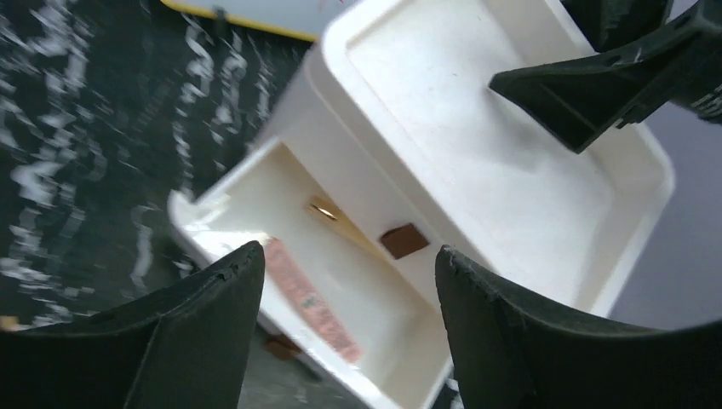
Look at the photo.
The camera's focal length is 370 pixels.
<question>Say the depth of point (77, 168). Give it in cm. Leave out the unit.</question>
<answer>35</answer>
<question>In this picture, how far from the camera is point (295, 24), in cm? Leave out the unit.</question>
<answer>46</answer>
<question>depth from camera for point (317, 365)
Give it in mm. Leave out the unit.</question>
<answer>272</answer>
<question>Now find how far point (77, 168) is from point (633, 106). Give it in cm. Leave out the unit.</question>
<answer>45</answer>
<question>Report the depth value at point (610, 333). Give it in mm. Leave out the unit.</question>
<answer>61</answer>
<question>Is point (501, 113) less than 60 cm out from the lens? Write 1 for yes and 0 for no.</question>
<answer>1</answer>
